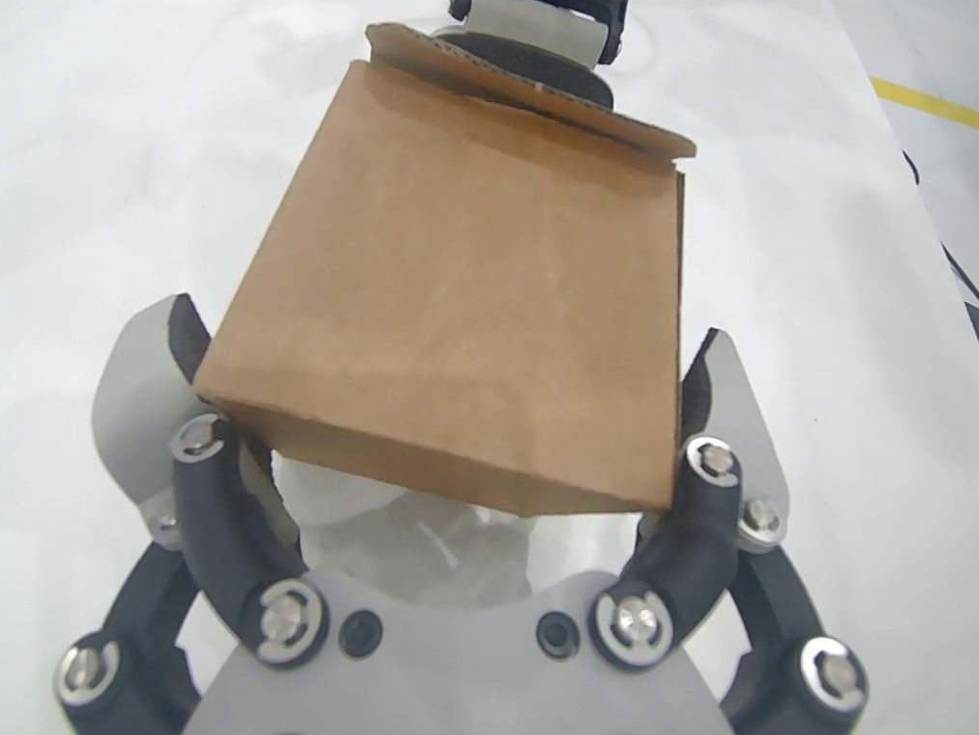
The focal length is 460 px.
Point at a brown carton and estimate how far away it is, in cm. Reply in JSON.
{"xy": [452, 311], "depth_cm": 8.2}
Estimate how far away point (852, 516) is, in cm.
16.7
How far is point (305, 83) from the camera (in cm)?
20.5
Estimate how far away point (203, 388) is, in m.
0.073
